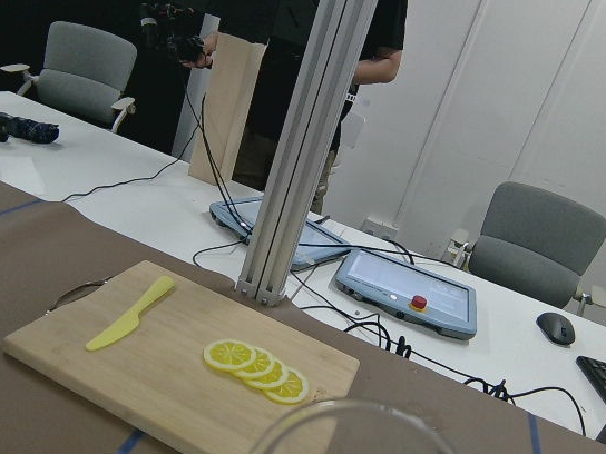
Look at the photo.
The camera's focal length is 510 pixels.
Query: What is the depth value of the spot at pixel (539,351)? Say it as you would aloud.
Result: one hundred nine centimetres
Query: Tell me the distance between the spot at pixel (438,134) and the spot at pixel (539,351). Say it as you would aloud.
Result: one hundred fifty-six centimetres
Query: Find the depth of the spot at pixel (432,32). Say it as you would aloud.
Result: two hundred thirty-four centimetres
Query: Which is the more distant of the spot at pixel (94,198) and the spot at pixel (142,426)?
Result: the spot at pixel (94,198)
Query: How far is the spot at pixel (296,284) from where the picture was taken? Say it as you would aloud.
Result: one hundred five centimetres
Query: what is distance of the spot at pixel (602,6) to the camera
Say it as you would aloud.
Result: two hundred thirteen centimetres
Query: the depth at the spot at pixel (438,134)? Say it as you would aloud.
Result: two hundred forty-seven centimetres
